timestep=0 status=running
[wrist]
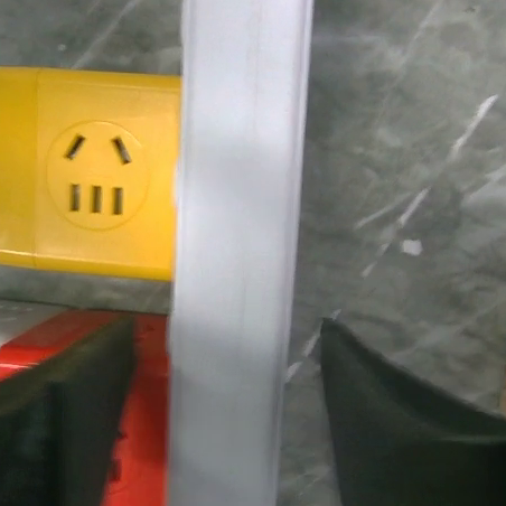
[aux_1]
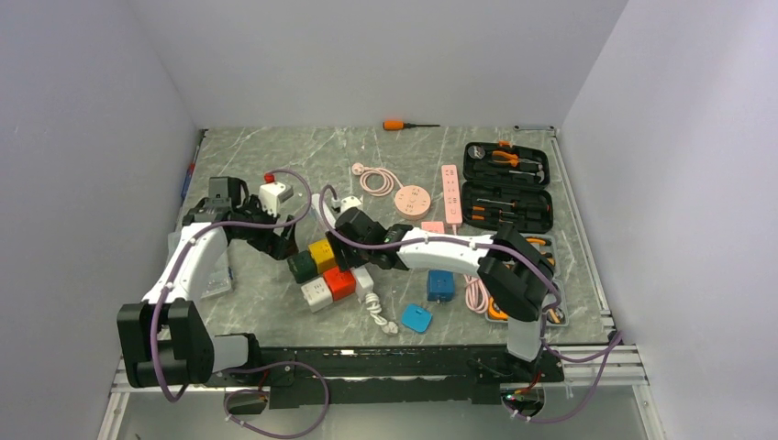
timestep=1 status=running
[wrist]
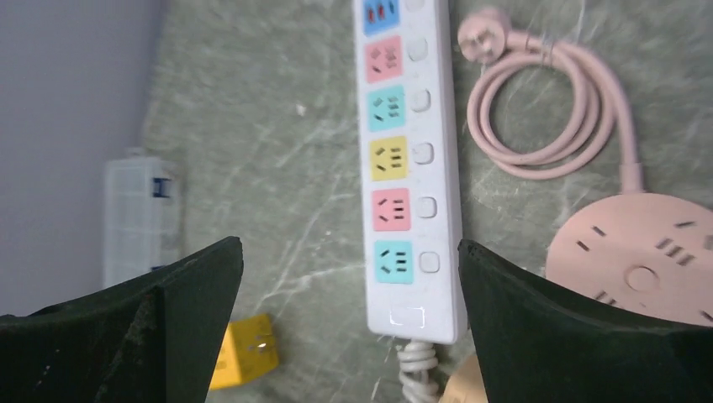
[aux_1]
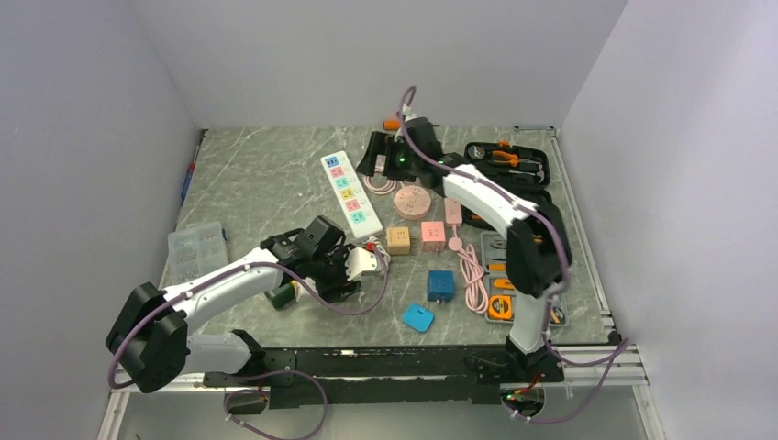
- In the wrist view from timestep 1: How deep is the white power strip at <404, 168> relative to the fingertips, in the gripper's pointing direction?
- 12.6 centimetres
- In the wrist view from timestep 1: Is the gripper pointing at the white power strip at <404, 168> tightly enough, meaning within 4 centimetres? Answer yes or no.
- no
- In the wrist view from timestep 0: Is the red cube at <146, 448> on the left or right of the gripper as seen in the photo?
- left
